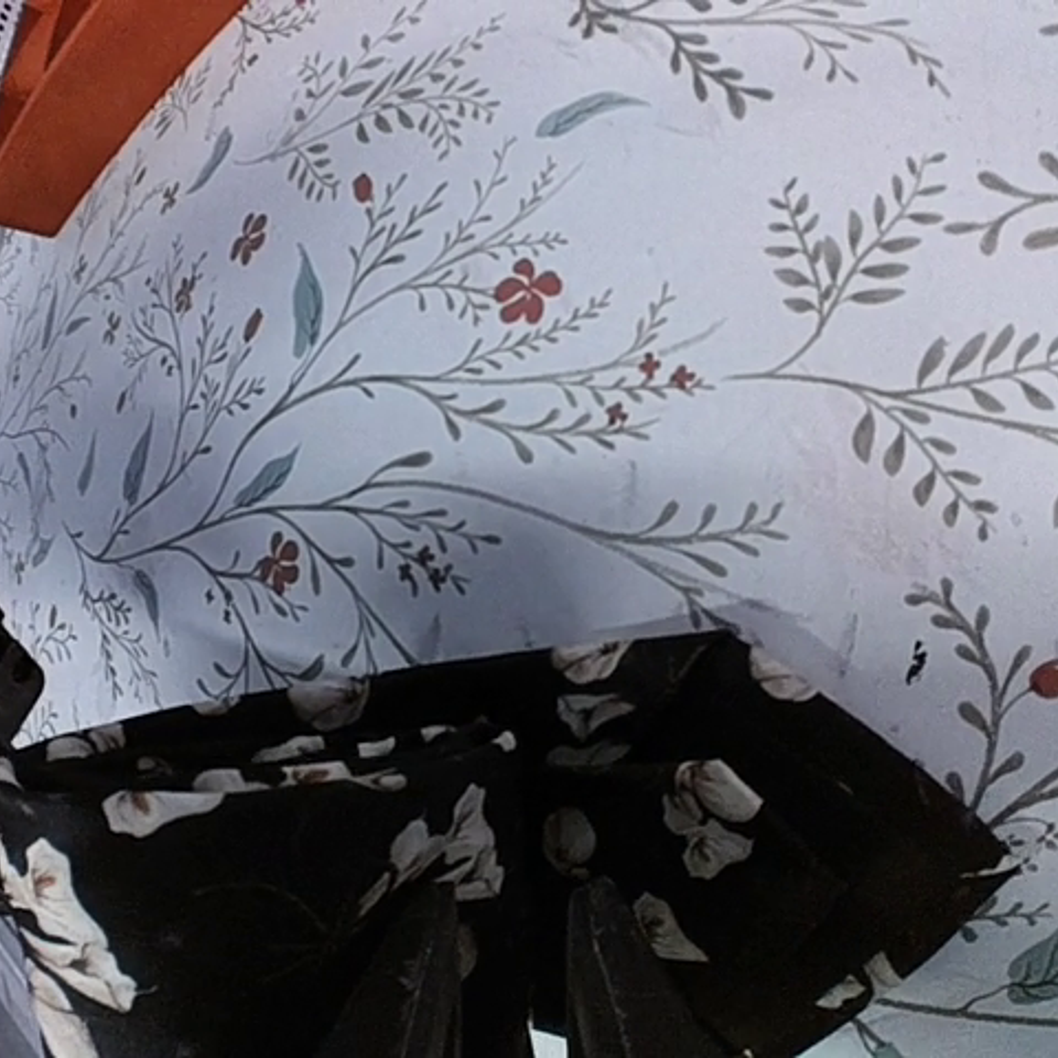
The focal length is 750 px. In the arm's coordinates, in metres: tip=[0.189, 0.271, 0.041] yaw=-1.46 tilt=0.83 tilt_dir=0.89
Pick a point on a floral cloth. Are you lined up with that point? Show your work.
Floral cloth: at (212, 865)
Spot straight below the gripper: (591, 866)
Gap right in the picture ≈ -0.011 m
Gap up in the picture ≈ 0.013 m
Picture right, in the arm's axes = (cos(yaw), sin(yaw)) = (cos(-1.46), sin(-1.46)) = (0.111, -0.994)
Picture up, in the arm's axes = (-sin(yaw), cos(yaw)) = (0.994, 0.111)
Move = gap right × picture right + gap up × picture up = -0.011 × (0.111, -0.994) + 0.013 × (0.994, 0.111) = (0.012, 0.012) m
New position = tip + move = (0.189, 0.271) + (0.012, 0.012) = (0.201, 0.283) m
Length of the move = √(0.012² + 0.012²) = 0.017 m
Lined up (within 0.02 m)? 0.017 < 0.02, so yes
